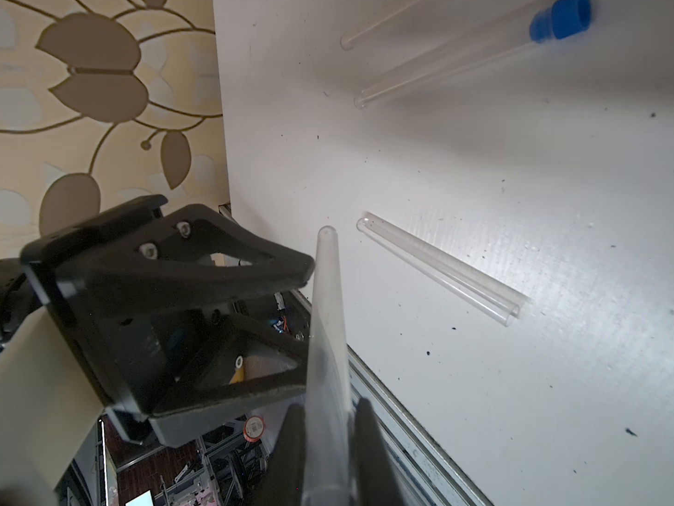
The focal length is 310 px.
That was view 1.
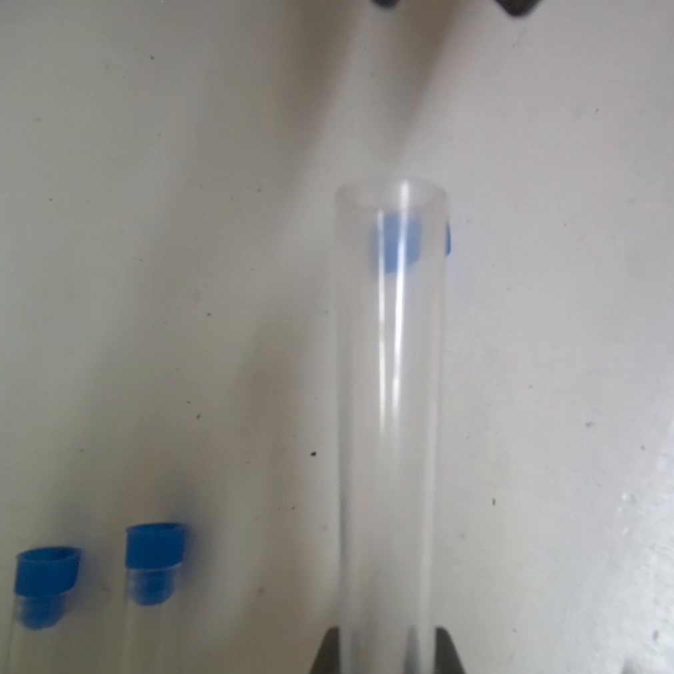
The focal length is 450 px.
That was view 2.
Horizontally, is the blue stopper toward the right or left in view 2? Left.
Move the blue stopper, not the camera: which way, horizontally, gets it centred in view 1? Left.
